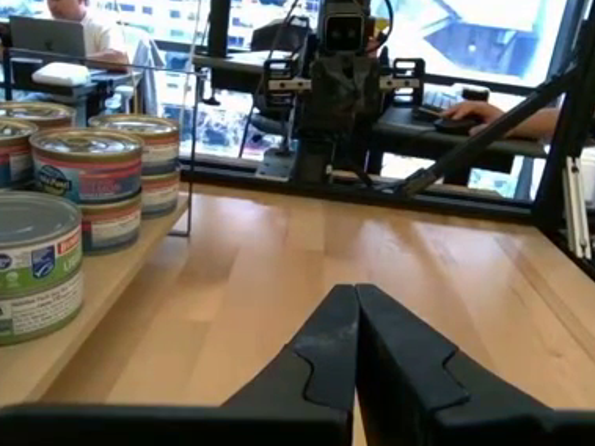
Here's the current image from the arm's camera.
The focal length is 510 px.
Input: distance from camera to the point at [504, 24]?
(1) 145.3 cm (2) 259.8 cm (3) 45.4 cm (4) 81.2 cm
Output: 2
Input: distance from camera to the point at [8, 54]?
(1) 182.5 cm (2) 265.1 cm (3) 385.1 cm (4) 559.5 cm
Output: 1
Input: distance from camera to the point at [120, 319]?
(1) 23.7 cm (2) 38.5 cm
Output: 2
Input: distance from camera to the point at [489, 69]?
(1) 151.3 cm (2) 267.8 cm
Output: 2
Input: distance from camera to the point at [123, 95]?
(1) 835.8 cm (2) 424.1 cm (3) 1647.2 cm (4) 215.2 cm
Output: 4
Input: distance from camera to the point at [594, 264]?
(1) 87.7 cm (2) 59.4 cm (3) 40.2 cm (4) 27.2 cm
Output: 2
